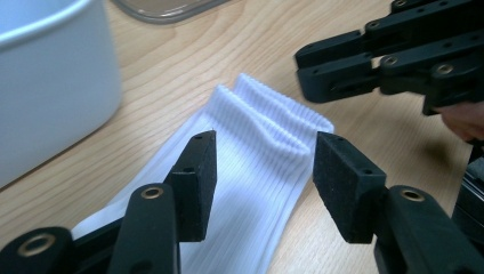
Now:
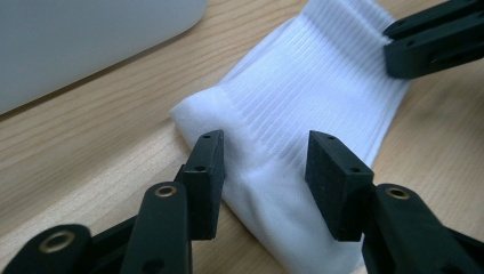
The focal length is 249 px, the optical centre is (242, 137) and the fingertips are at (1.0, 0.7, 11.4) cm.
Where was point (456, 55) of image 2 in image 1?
[349, 86]
